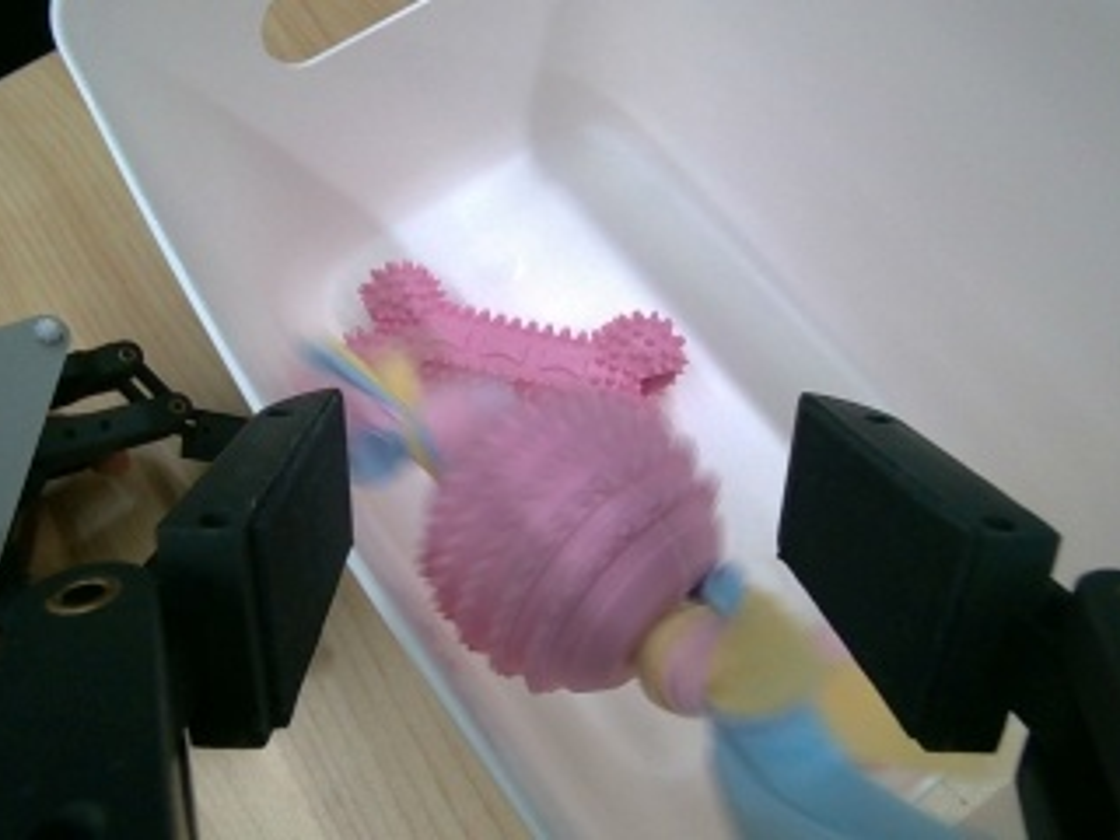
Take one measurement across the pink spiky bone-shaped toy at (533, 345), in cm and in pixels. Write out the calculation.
Actual span ≈ 10.7 cm
Endpoints: (368, 310), (672, 376)
Apparent span = √((672 - 368)² + (376 - 310)²) = 311 px
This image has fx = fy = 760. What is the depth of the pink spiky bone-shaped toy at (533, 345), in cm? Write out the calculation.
Distance = focal length · actual span / apparent span = 760 · 10.7 / 311 = 26.1 cm
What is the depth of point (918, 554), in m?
0.075
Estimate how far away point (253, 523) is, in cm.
7.1
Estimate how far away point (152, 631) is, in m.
0.062
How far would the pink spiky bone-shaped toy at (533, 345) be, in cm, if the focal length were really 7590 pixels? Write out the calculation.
Distance = focal length · actual span / apparent span = 7590 · 10.7 / 311 = 261.1 cm
